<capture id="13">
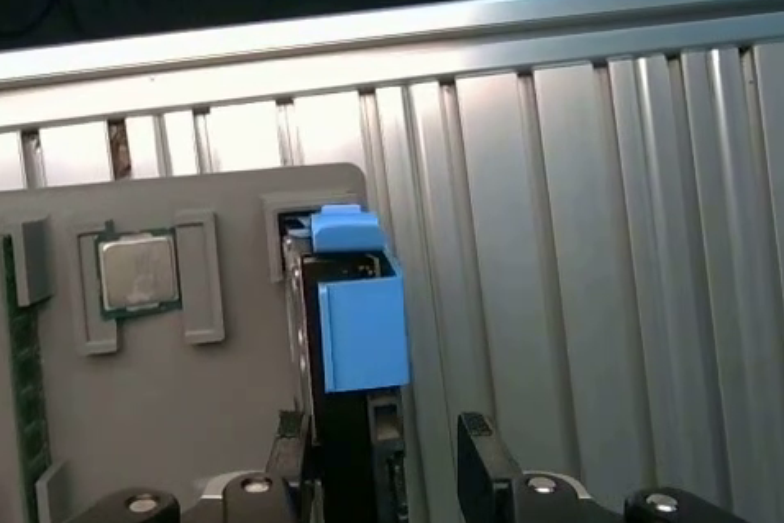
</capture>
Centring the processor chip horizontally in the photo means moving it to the right.
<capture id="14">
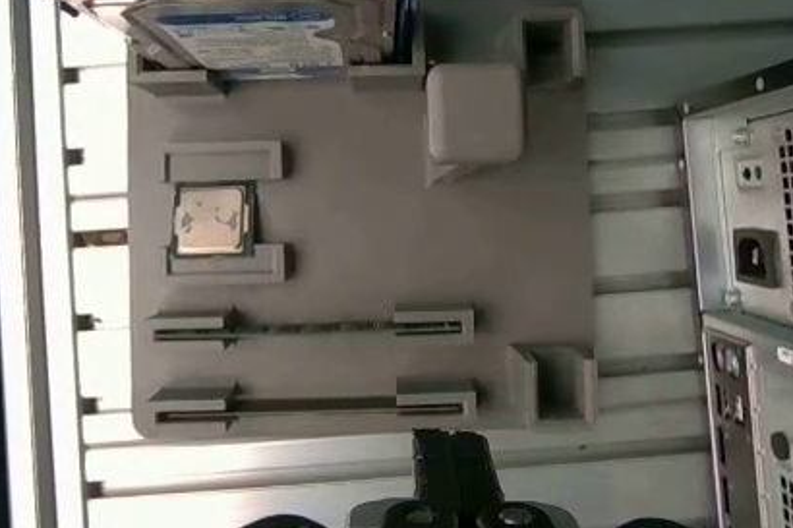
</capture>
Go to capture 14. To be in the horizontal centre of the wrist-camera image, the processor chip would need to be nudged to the right.
